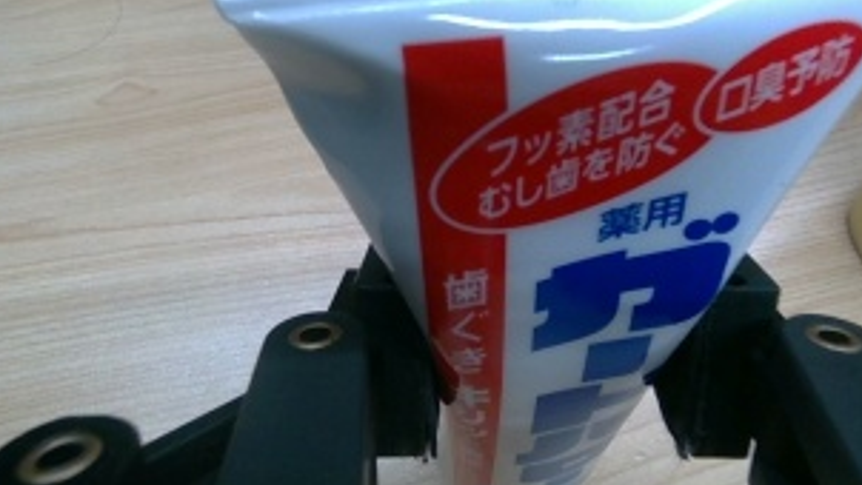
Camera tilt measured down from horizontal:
60 degrees
